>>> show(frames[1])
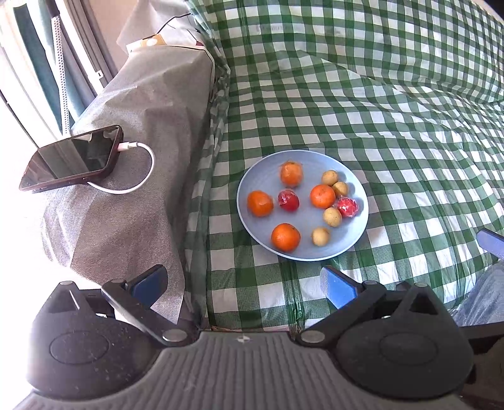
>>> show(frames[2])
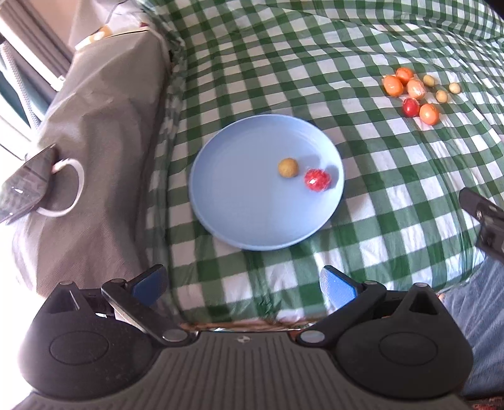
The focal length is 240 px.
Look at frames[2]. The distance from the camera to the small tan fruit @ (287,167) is 291 mm.
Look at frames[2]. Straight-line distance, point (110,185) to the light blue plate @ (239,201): 162 mm.
